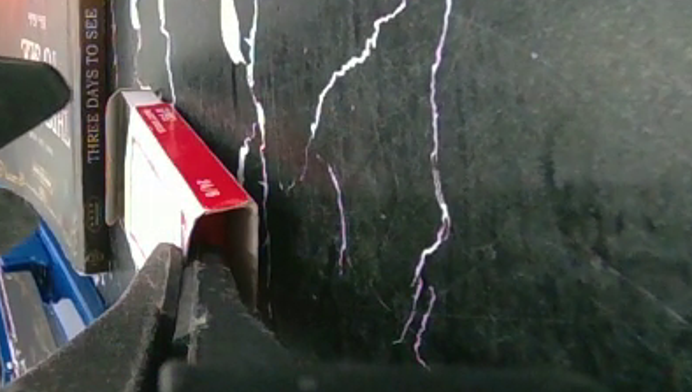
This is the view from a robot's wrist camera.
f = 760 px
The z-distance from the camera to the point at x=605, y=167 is 8.0 centimeters.
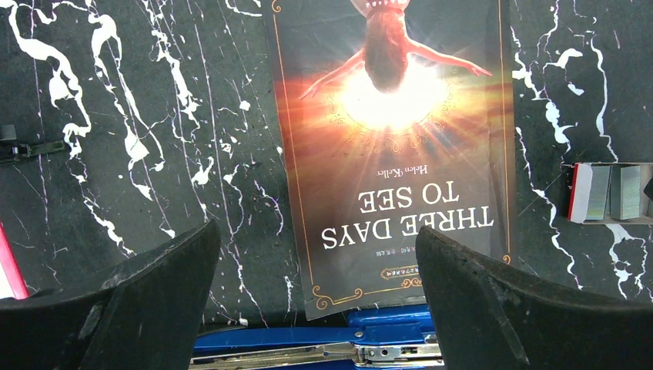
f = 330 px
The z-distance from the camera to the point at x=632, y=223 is 21.4 centimeters.
